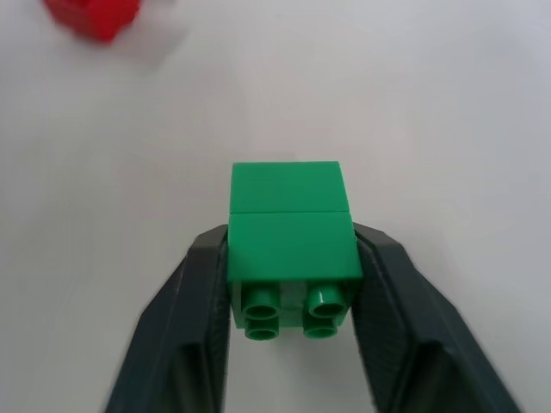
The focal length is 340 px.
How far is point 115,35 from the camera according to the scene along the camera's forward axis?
17.7cm

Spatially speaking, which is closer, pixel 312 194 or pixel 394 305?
pixel 394 305

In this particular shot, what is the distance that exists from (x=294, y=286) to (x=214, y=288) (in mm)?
21

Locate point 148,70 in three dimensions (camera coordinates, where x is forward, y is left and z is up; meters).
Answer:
(0.172, 0.062, 0.069)

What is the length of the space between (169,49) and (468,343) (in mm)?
181

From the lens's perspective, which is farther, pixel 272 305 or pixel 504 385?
pixel 272 305

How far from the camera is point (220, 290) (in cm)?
6.8

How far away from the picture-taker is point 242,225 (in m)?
0.08

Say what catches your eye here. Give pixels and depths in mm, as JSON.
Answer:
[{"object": "green block", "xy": [291, 244], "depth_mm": 80}]

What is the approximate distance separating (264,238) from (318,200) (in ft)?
0.06

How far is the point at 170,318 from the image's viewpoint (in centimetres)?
6.1

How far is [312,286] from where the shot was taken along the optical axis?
3.05 inches

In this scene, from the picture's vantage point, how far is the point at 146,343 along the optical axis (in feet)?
0.19

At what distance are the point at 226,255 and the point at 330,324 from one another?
0.108ft

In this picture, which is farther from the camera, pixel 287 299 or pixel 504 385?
pixel 287 299

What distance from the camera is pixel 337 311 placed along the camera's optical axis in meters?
0.08

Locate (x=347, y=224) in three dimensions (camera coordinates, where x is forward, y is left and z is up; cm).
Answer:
(8.3, -1.9, -0.4)

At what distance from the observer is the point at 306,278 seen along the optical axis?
75 mm
